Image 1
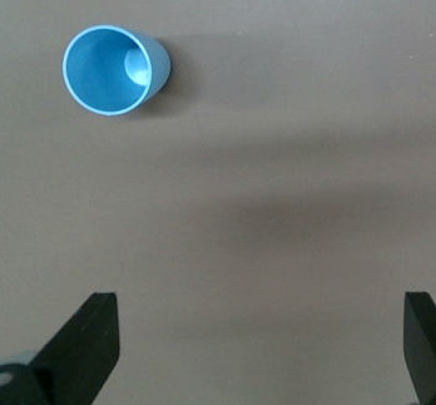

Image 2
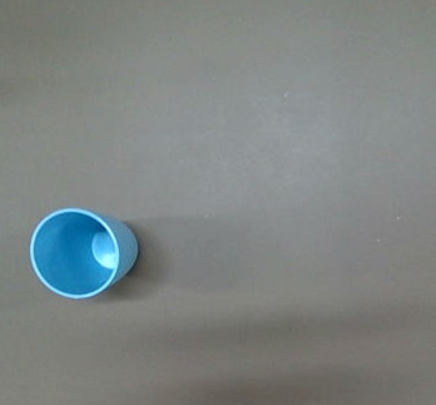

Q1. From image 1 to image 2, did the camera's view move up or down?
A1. Up.

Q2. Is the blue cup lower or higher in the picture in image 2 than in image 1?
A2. Lower.

